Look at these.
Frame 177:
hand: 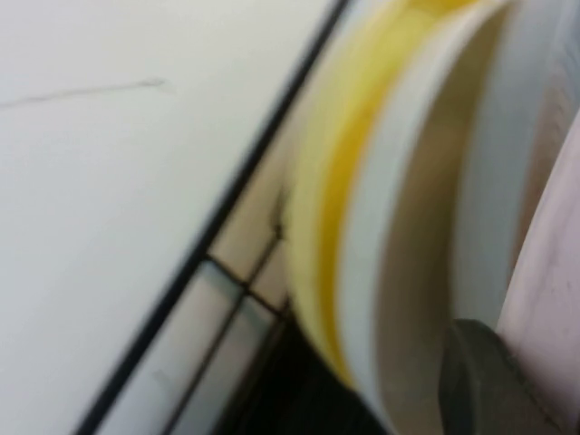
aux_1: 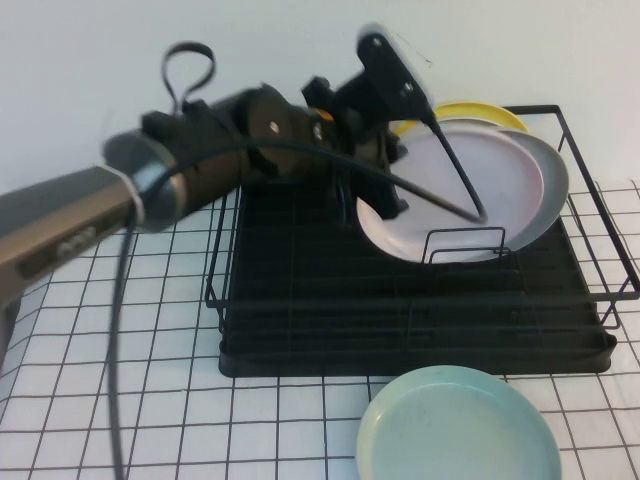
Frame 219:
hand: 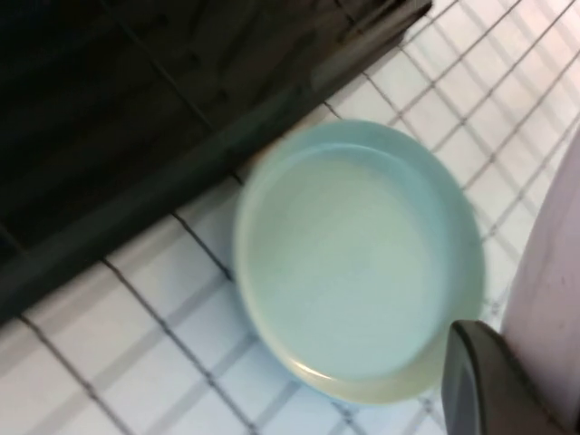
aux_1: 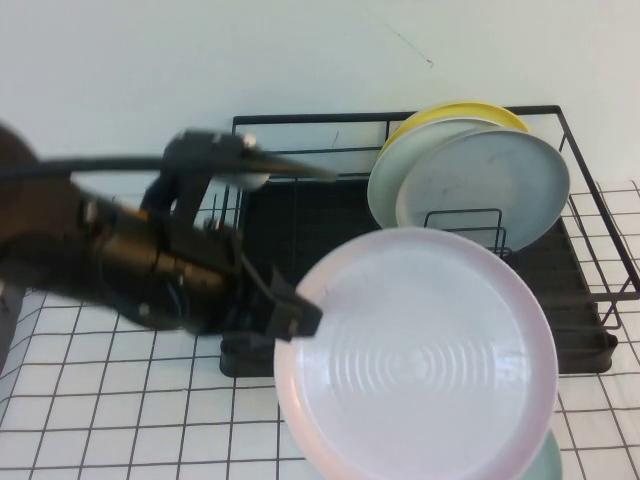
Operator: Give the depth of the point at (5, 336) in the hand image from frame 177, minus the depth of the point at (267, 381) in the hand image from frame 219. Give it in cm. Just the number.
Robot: -9.1
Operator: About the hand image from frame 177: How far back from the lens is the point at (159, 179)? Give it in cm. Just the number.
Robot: 27.1
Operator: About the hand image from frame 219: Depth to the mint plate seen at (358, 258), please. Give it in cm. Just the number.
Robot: 37.0
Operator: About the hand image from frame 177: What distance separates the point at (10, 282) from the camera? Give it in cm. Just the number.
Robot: 22.8
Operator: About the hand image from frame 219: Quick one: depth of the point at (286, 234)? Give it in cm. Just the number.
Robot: 35.0
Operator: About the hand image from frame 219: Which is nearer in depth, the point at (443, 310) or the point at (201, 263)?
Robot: point at (201, 263)
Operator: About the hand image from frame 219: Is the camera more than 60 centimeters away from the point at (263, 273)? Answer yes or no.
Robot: No.
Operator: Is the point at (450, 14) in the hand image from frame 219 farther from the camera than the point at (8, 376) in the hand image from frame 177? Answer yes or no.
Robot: Yes.
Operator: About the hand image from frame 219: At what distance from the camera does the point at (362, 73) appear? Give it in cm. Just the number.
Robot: 43.2
